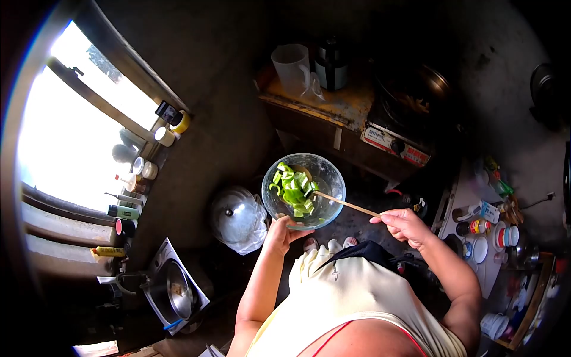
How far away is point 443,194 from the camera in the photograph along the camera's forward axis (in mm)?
998

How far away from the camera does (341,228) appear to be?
1370mm

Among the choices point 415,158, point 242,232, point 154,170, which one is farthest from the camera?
point 242,232

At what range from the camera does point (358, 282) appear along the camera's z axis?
0.970 feet

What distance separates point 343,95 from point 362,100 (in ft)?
0.284

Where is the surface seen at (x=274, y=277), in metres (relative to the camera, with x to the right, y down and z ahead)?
(-0.059, 0.218, 0.378)

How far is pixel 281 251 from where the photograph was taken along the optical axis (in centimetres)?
40.6

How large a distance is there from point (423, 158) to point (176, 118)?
107.7 cm

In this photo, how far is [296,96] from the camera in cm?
72.9

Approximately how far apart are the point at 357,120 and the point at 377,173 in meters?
0.430

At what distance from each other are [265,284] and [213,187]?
1.035 m

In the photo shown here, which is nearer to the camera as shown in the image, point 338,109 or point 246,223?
point 338,109

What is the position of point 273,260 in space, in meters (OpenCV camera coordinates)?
(-0.060, 0.174, 0.382)

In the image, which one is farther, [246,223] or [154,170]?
[246,223]

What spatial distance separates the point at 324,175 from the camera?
578 mm

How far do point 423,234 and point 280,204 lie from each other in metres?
0.411

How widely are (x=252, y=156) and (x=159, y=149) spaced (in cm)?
91.0

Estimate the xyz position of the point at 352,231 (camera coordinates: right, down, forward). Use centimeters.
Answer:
(41.3, 38.3, 136.3)

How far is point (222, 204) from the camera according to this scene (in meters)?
1.100

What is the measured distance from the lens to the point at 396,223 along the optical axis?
0.349m

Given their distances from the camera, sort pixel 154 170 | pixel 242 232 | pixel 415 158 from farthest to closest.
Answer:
pixel 242 232 → pixel 154 170 → pixel 415 158

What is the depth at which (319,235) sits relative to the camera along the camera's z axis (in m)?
1.522

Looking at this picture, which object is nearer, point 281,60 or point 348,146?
point 281,60
